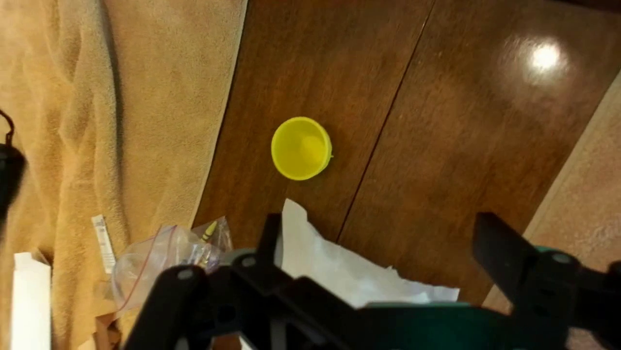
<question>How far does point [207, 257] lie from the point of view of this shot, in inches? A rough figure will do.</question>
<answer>15 inches</answer>
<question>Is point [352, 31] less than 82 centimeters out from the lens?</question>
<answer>yep</answer>
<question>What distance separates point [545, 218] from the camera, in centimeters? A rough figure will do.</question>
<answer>28 centimeters</answer>
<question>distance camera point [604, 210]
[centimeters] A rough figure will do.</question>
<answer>26 centimeters</answer>
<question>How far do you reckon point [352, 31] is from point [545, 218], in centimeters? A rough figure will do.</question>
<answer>24 centimeters</answer>
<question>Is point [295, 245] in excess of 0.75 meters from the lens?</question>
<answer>nope</answer>
